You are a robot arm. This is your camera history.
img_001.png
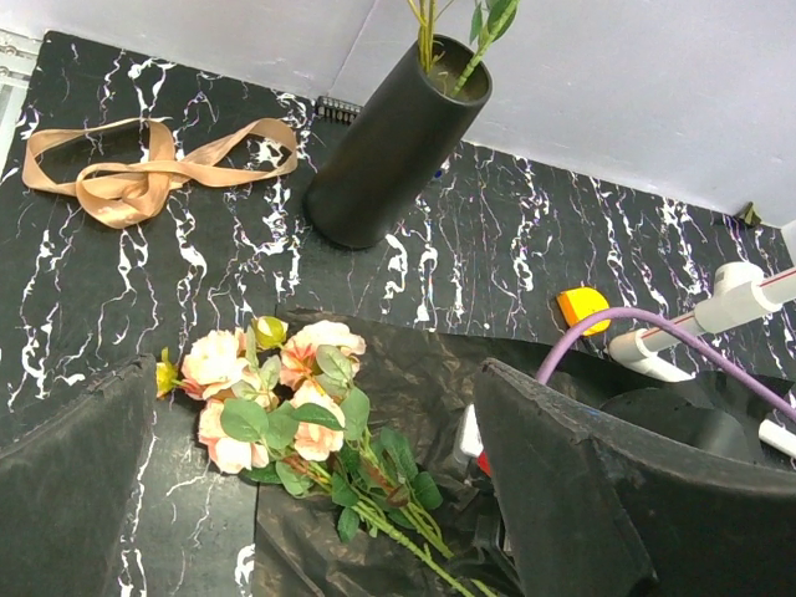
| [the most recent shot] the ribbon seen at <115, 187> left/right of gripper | left |
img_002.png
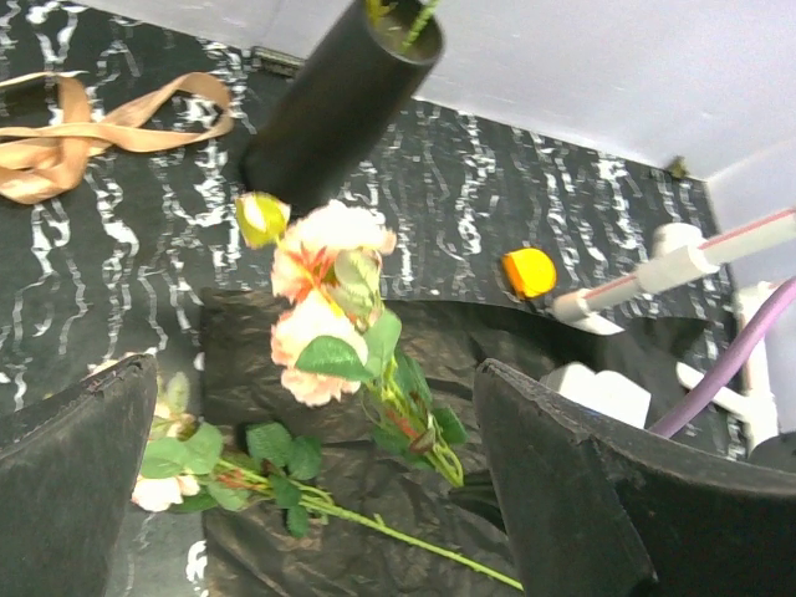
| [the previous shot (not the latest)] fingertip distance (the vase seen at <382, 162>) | 34.5 cm |
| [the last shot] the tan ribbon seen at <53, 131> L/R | left |
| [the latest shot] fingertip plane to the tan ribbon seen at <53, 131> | 31.5 cm |
